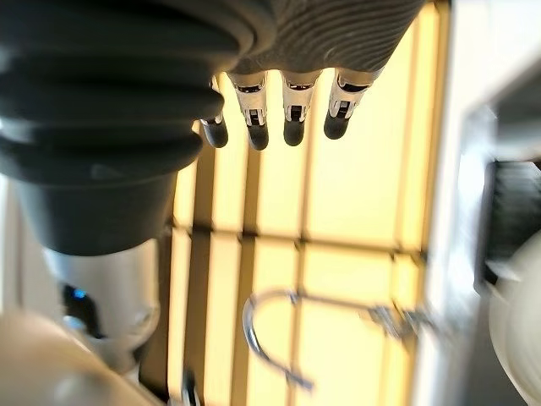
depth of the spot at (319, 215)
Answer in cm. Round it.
67
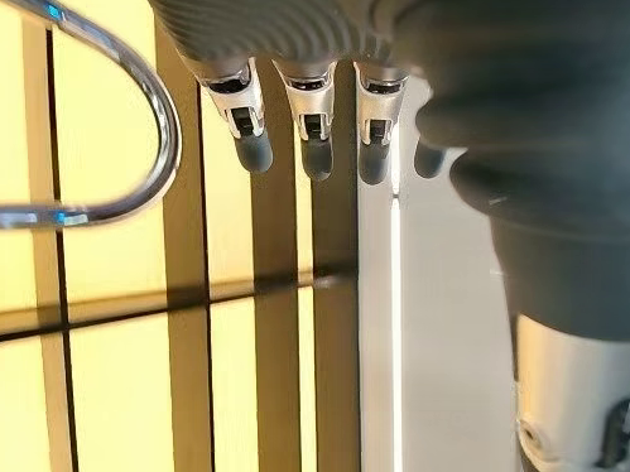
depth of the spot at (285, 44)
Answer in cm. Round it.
9
